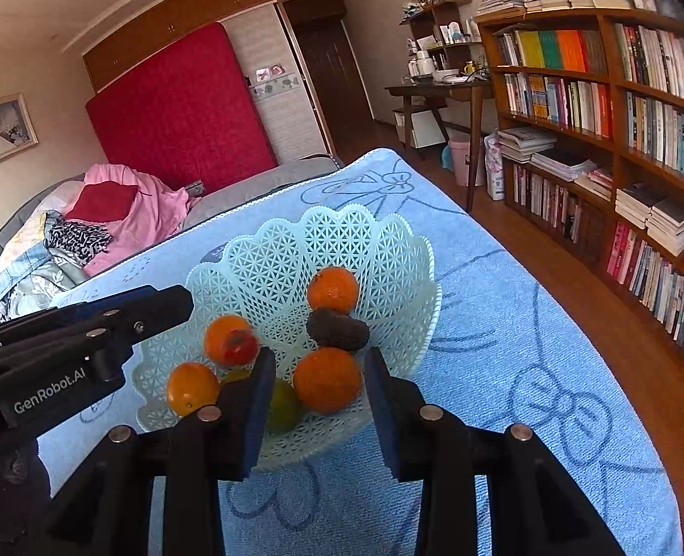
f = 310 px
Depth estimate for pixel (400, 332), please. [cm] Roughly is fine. That's 17 centimeters.
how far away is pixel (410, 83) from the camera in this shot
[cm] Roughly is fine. 197 centimeters from the camera.
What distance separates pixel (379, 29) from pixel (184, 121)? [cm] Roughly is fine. Roughly 251 centimeters in a straight line.
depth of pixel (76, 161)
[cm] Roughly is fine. 194 centimeters.
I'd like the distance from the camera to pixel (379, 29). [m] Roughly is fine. The camera is 2.74 meters from pixel (379, 29).
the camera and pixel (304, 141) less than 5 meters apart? yes
